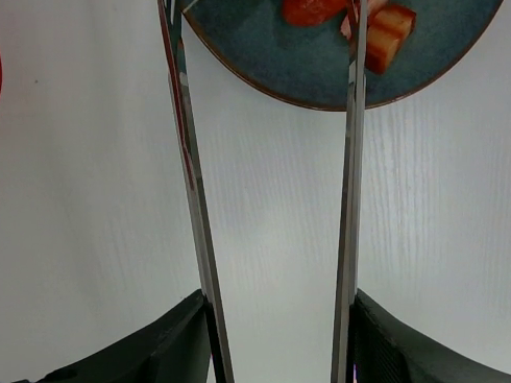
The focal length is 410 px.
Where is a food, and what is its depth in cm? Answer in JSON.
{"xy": [391, 25], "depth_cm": 23.4}
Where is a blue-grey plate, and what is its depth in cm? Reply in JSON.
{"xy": [296, 65], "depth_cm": 24.7}
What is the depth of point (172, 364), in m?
0.095
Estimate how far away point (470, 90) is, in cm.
28.0
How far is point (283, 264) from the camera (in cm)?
30.5
